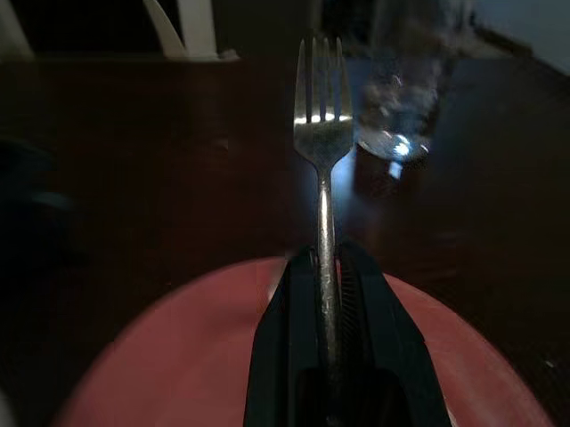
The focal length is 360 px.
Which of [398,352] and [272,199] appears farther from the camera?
[272,199]

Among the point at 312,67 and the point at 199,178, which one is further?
the point at 199,178

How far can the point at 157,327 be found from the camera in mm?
168

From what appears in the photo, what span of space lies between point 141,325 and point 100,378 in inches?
1.00

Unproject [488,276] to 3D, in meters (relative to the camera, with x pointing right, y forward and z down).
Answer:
(0.127, 0.226, 0.043)

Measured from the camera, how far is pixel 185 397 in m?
0.161

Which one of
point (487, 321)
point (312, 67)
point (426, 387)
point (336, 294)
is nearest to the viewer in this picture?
point (426, 387)

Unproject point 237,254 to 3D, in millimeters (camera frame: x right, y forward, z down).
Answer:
(-31, 234, 30)

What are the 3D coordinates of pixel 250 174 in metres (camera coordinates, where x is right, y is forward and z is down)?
(-0.030, 0.310, -0.028)

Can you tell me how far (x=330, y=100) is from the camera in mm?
136

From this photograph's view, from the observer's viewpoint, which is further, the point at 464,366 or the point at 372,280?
the point at 464,366

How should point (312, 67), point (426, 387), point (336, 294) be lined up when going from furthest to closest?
1. point (312, 67)
2. point (336, 294)
3. point (426, 387)

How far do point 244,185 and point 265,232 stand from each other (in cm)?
6.1

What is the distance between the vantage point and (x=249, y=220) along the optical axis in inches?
10.29

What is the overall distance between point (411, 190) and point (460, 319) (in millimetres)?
142

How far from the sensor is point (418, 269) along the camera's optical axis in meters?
0.230

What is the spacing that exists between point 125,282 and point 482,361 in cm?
19.3

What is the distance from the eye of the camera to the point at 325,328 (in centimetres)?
8.3

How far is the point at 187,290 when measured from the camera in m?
0.178

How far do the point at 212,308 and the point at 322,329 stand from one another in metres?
0.109

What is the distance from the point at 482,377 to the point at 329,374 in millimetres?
118

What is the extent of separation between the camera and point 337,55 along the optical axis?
151 mm

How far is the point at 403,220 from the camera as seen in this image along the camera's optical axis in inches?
10.54
